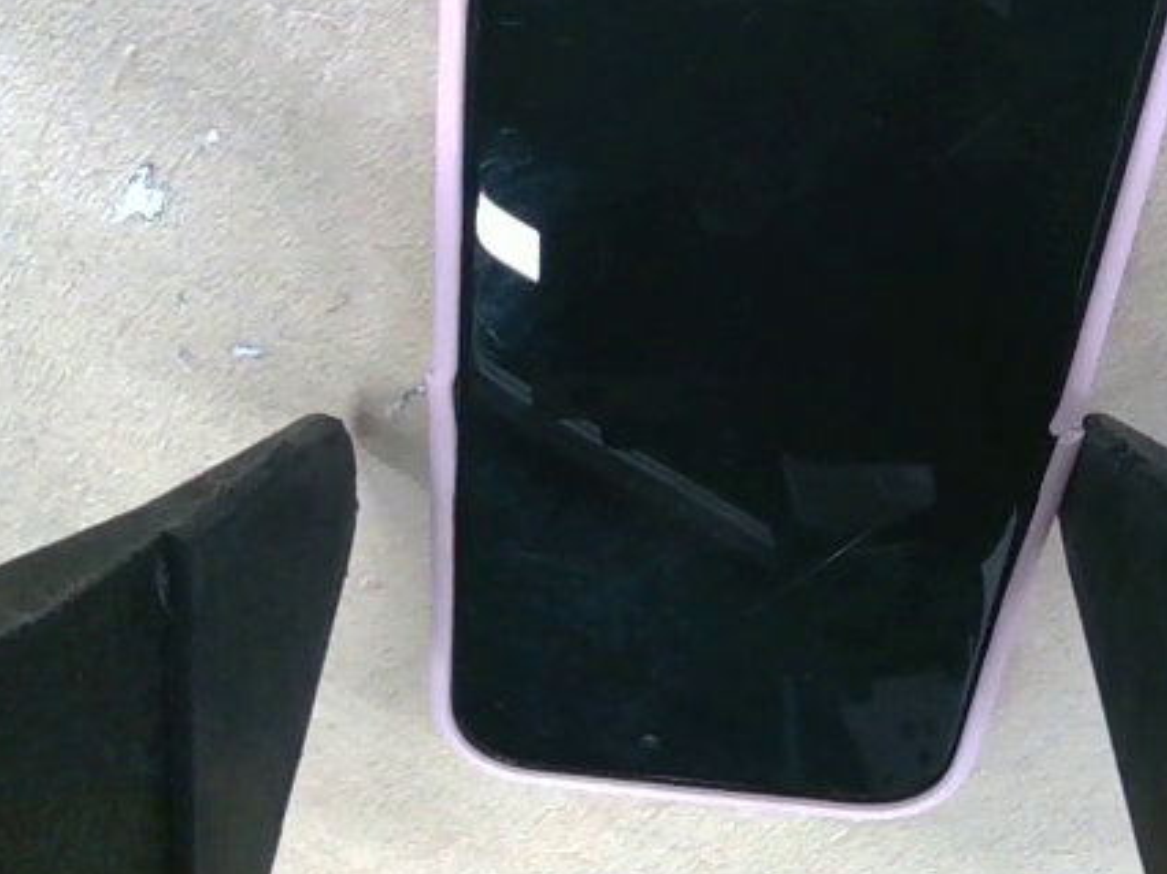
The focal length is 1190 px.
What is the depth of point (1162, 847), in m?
0.116
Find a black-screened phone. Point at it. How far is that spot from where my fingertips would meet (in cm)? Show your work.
Where the fingertips would meet: pixel (705, 437), depth ≈ 15.0 cm
Black-screened phone: pixel (798, 187), depth ≈ 13.1 cm
Ahead = object depth - fingertip depth = 13.1 - 15.0 = -1.9 cm
Right of the fingertips ≈ 1.0 cm
Down from the fingertips ≈ -2.9 cm
Total distance = √(ahead² + right² + down²) = √((-1.9)² + 1.0² + (-2.9)²) = 3.6 cm
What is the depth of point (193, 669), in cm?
10.4
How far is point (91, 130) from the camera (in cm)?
13.9
